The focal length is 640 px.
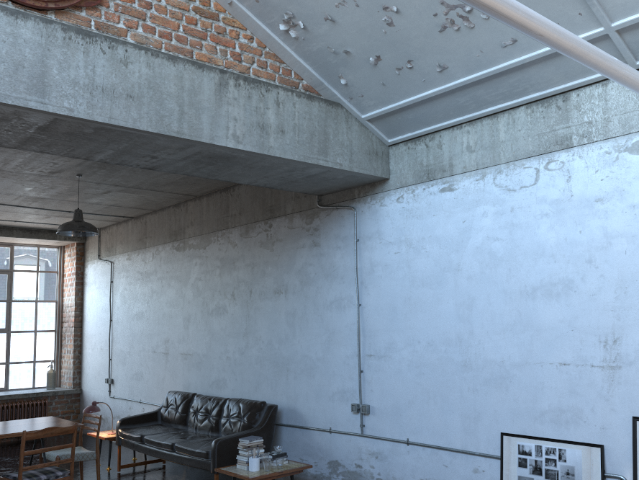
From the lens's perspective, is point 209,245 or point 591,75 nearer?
point 591,75

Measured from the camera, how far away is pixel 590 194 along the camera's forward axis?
16.4 ft

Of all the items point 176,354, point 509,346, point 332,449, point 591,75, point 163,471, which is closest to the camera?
point 591,75

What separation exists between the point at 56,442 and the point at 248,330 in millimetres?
5276

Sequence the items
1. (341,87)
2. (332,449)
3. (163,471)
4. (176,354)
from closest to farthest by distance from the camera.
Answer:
(341,87) < (332,449) < (163,471) < (176,354)

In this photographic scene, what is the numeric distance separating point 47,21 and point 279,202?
3.99 meters

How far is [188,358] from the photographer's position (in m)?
9.47

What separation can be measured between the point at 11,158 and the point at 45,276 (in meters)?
6.37

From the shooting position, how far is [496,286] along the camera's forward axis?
5.58 meters

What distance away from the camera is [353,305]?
22.7ft

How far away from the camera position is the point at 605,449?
4.76 metres

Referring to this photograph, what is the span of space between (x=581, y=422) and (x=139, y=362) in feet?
25.2

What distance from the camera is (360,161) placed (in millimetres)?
6373

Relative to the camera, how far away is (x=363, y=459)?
665 cm

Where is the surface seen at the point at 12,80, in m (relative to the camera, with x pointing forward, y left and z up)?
(4.27, 2.04, 1.06)

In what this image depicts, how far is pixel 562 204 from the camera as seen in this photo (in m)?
5.17

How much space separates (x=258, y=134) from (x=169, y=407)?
5.02 meters

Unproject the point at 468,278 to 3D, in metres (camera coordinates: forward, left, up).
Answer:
(5.81, -1.36, -0.35)

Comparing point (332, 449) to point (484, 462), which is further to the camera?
point (332, 449)

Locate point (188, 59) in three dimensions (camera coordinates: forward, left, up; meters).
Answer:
(5.19, 1.06, 1.46)

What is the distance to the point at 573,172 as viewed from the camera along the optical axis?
16.8 ft

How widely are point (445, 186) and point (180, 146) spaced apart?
2494 mm
